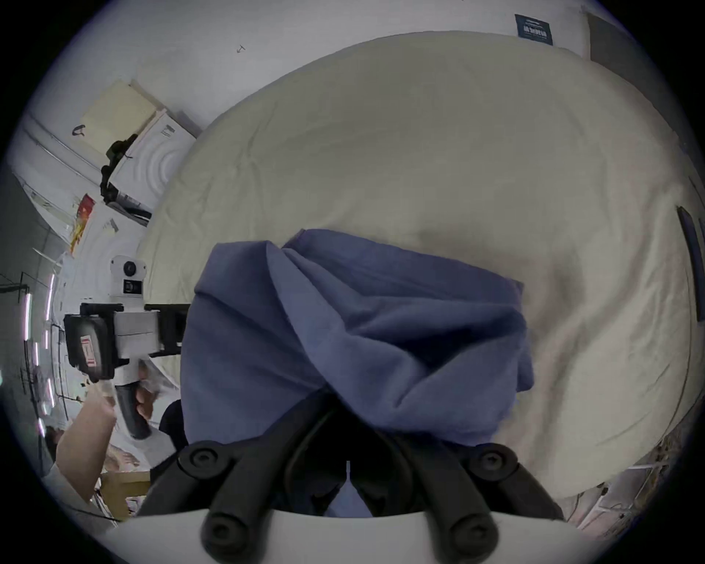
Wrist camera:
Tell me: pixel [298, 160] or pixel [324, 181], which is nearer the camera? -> Pixel [324, 181].
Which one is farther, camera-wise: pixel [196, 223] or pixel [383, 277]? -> Pixel [196, 223].
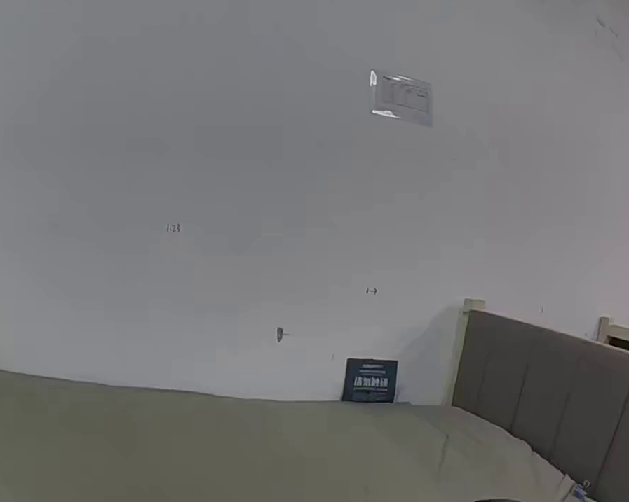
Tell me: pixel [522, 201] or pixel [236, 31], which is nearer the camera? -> Pixel [236, 31].
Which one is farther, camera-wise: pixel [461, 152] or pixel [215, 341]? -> Pixel [461, 152].
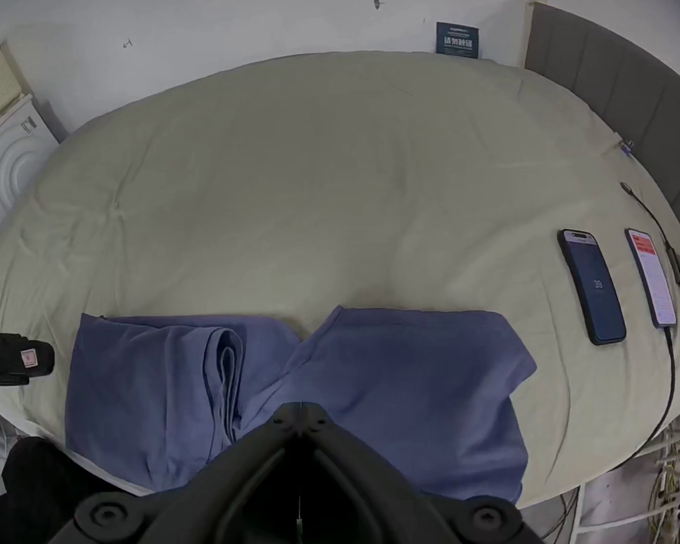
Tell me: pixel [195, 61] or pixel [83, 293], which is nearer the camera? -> Pixel [83, 293].
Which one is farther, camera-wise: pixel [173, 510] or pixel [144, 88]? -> Pixel [144, 88].
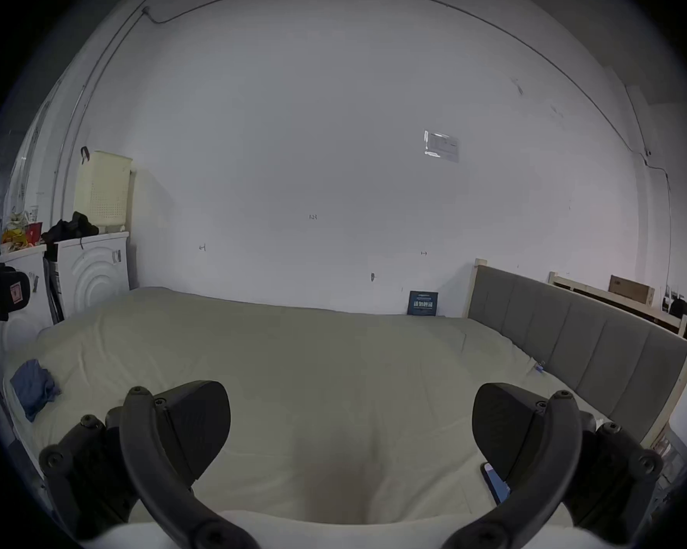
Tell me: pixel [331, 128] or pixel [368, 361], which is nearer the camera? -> Pixel [368, 361].
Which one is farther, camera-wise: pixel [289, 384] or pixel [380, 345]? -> Pixel [380, 345].
